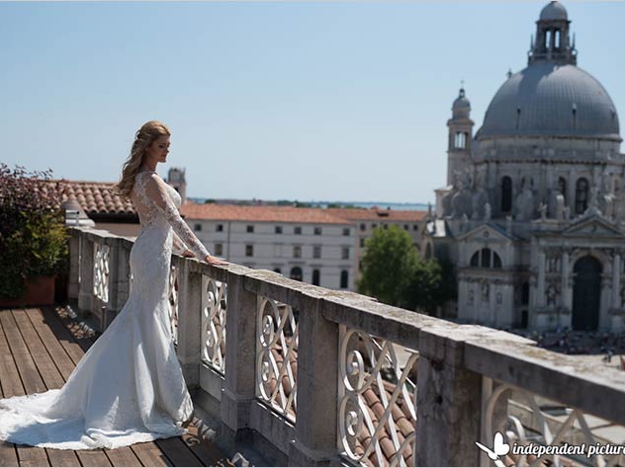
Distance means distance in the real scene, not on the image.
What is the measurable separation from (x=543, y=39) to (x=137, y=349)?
248ft

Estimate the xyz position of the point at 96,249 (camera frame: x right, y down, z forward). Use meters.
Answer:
(-2.38, 0.17, 8.94)

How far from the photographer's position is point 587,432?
2.29m

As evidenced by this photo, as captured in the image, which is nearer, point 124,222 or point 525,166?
point 124,222

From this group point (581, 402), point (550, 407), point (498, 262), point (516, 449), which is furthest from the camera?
point (498, 262)

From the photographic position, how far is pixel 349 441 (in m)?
3.70

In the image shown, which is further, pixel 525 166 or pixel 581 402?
pixel 525 166

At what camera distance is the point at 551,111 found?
70.2 metres

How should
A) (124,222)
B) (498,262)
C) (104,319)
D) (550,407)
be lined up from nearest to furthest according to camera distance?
(104,319) → (124,222) → (550,407) → (498,262)

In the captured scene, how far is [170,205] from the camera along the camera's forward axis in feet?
15.9

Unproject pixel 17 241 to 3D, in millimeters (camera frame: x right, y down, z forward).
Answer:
(-3623, 91, 9957)

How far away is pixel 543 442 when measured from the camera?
8.96ft

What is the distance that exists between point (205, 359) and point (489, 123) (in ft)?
233

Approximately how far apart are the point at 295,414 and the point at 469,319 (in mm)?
65016

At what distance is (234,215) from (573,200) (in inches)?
1192

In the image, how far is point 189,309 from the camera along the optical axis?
18.4ft

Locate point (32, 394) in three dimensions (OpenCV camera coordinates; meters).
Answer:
(-1.89, 1.09, 5.48)

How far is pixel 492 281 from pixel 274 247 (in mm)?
21823

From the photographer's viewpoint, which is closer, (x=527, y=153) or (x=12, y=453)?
(x=12, y=453)

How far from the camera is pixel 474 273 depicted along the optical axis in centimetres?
6704

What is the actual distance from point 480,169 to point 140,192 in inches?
2777

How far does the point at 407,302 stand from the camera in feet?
222

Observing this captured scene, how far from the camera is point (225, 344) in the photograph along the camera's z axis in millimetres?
4877
